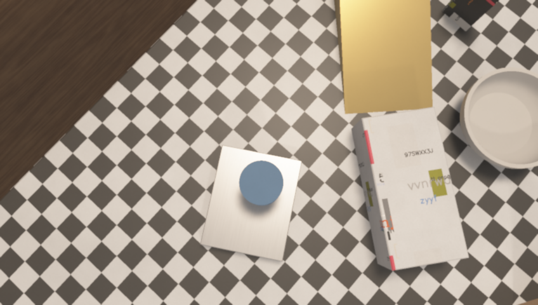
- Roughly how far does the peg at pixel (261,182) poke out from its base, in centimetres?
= 3.2
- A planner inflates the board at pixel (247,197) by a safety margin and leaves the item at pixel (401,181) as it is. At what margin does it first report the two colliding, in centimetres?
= 4.8
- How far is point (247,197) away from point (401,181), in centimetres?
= 11.4
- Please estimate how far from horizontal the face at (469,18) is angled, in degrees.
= 90
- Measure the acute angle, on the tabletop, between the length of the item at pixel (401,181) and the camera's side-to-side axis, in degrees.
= 81
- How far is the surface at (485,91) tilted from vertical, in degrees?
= 52
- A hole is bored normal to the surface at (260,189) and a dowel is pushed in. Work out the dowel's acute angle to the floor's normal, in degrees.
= 0
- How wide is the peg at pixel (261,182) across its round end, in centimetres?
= 3.3
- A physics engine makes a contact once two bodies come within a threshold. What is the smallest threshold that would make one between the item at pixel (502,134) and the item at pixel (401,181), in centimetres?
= 2.7
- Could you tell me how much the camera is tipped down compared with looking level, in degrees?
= 81
